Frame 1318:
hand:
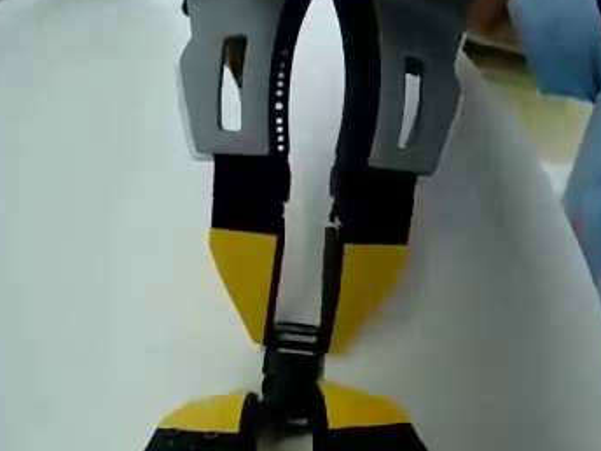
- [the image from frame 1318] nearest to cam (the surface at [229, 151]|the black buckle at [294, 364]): surface at [229, 151]
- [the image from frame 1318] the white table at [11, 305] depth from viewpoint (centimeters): 14
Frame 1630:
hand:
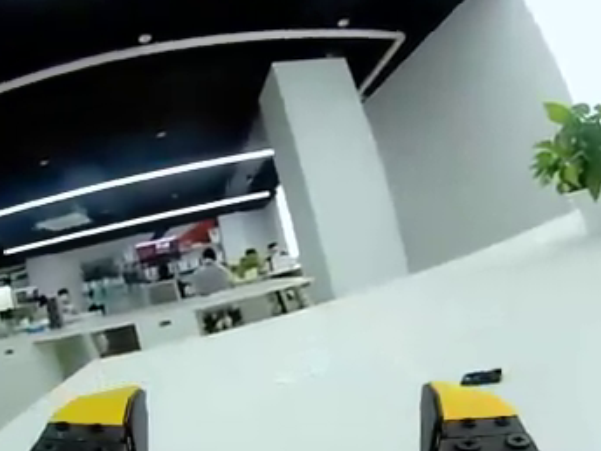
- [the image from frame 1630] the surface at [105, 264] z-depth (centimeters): 424
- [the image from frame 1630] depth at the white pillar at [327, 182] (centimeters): 279
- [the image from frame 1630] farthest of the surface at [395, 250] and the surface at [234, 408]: surface at [395, 250]
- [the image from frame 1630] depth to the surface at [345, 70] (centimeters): 294
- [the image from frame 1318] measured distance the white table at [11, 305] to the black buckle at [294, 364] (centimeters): 14
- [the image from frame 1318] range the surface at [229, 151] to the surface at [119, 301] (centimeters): 10
